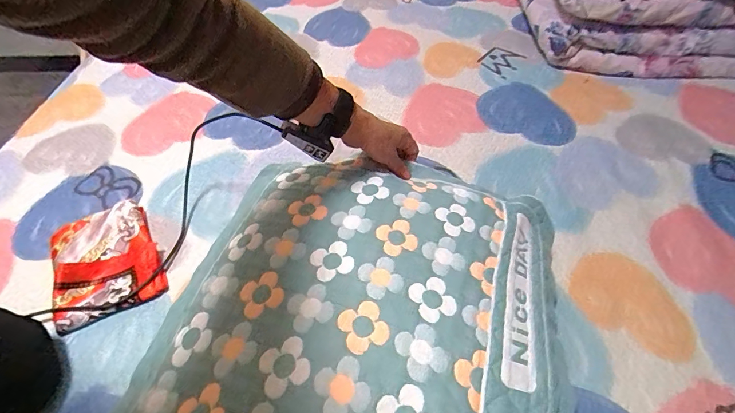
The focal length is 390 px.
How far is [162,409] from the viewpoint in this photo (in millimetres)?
348

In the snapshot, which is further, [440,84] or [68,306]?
[440,84]

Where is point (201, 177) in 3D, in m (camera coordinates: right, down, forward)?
(-0.283, -0.050, 0.655)

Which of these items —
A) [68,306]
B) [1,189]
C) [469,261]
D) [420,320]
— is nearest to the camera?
[420,320]

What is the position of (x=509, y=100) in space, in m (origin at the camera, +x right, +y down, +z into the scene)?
(0.288, -0.215, 0.784)

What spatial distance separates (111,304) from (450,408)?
43.8 centimetres

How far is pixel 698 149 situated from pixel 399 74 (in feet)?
1.875

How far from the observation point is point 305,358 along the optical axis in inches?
13.79

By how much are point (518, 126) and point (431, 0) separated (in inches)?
23.96

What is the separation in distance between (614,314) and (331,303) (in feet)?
1.199

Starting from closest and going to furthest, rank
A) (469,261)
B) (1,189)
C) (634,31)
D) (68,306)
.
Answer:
(469,261) < (68,306) < (1,189) < (634,31)

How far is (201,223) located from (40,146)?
14.68 inches

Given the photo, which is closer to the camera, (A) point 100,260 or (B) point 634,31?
(A) point 100,260

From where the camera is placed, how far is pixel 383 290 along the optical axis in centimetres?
40.2

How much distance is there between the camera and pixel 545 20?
900mm

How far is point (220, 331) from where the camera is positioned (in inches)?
15.30

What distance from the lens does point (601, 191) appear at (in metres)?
0.624

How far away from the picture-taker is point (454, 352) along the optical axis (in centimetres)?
36.0

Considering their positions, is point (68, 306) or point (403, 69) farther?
point (403, 69)

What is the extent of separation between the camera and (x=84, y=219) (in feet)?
1.859

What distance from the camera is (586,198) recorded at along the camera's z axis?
2.003ft

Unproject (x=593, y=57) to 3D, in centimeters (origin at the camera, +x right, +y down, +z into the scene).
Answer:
(48.3, -31.9, 82.6)

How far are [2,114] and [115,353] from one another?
1.639 metres
